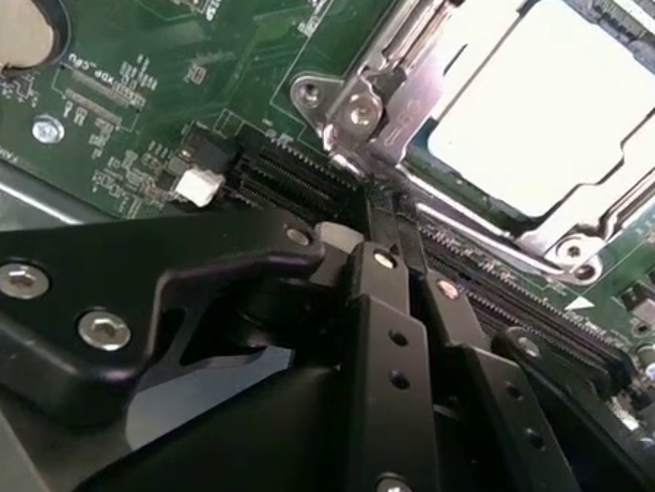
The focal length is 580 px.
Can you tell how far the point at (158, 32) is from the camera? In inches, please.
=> 5.4 inches
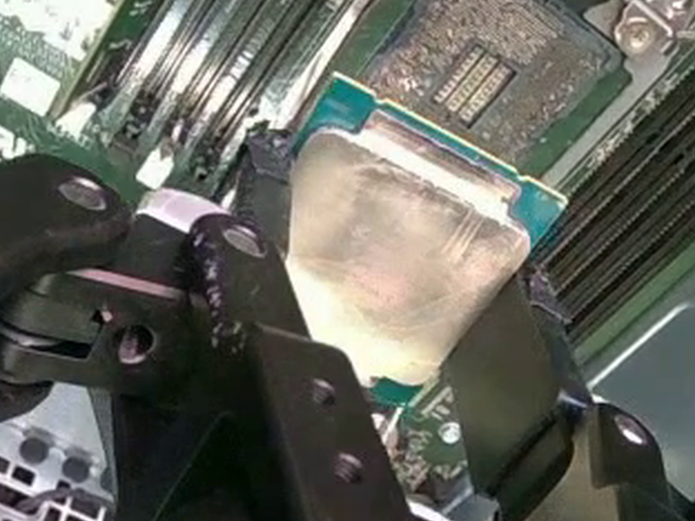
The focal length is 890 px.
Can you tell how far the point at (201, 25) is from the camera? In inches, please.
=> 8.8 inches
